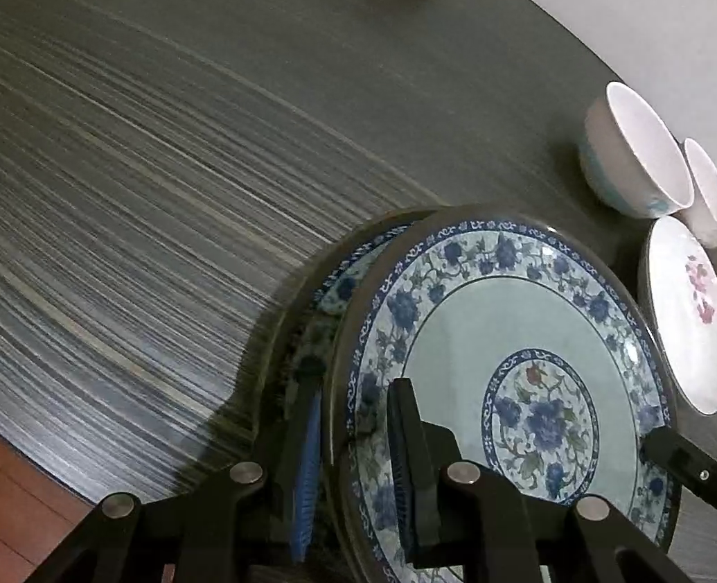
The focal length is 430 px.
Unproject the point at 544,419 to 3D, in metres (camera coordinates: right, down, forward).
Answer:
(0.066, 0.046, 0.136)

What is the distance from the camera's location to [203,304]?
14.6cm

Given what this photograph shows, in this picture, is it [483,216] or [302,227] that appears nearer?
[483,216]

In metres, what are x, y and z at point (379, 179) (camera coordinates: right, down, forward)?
(0.010, -0.053, 0.200)

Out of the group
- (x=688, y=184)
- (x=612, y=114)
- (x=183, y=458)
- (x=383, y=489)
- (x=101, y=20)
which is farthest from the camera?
(x=688, y=184)

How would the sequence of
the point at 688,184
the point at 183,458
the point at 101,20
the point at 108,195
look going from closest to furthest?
the point at 183,458 → the point at 108,195 → the point at 101,20 → the point at 688,184

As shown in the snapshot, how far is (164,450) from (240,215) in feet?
0.31

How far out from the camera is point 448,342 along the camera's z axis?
4.89 inches

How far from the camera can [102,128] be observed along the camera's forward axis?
15.2cm

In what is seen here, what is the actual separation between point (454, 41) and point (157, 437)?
325 mm

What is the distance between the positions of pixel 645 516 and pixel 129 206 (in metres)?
0.24

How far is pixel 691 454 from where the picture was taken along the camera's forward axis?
0.390 feet

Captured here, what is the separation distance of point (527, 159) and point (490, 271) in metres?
0.17

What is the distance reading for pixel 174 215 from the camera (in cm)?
15.3

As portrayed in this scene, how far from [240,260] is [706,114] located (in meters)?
0.56

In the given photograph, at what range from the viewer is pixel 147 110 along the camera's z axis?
164 millimetres

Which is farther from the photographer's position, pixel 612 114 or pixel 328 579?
pixel 612 114

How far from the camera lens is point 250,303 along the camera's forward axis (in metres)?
0.15

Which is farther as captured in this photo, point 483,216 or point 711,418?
point 711,418

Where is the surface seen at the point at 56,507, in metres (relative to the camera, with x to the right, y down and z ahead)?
(-0.524, 0.381, 0.533)

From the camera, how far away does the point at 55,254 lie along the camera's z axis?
0.13 meters

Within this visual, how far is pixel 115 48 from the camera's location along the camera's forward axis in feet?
0.55

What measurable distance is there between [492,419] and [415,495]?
6.9 cm
